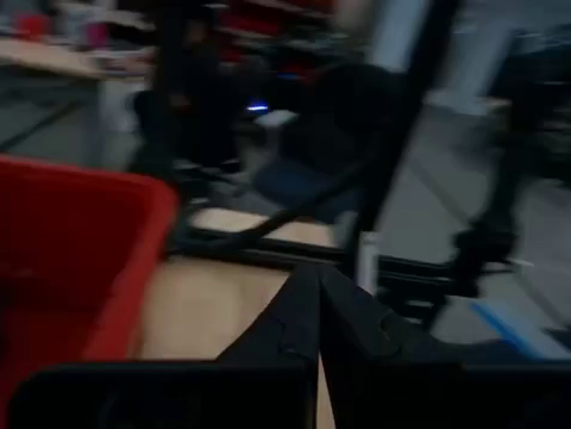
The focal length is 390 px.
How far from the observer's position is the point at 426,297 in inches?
29.21

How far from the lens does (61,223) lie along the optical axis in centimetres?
42.1

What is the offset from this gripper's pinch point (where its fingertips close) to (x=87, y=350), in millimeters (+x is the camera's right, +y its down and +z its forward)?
(-130, 63, 122)

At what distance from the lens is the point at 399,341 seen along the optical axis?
0.063 meters

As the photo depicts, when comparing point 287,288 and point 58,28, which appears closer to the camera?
point 287,288

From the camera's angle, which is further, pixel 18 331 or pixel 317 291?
pixel 18 331

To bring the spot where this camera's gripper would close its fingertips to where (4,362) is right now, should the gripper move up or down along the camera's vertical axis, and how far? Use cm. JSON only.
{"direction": "down", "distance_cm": 14.3}

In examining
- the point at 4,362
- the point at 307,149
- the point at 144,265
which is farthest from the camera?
the point at 307,149

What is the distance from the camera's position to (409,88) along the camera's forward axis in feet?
1.825

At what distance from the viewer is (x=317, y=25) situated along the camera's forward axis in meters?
3.686

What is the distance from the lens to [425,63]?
54.0cm

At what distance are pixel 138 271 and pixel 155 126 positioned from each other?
0.339 m

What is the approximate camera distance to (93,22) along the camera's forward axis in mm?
2289

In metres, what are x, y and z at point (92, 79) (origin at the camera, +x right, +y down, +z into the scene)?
(-1.000, -0.698, 1.973)

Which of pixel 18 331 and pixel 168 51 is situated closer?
pixel 18 331

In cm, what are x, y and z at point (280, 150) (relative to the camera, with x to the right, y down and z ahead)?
(-2.6, -29.8, 181.3)

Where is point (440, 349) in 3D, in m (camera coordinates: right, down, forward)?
(0.024, 0.021, 0.061)

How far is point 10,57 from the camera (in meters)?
1.874

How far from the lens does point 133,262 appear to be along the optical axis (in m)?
0.311

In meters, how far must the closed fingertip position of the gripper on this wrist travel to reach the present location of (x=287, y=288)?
0.025

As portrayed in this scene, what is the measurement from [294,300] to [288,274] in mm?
626

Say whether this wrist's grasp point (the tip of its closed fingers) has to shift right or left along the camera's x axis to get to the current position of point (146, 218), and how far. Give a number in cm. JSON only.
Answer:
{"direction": "left", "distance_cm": 15.7}

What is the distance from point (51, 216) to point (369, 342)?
0.446m

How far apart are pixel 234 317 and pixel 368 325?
531 millimetres

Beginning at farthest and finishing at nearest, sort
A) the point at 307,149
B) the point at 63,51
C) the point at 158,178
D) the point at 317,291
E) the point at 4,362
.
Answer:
1. the point at 63,51
2. the point at 307,149
3. the point at 158,178
4. the point at 4,362
5. the point at 317,291

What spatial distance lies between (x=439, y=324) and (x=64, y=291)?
2.182 feet

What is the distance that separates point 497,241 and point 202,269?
52.9 cm
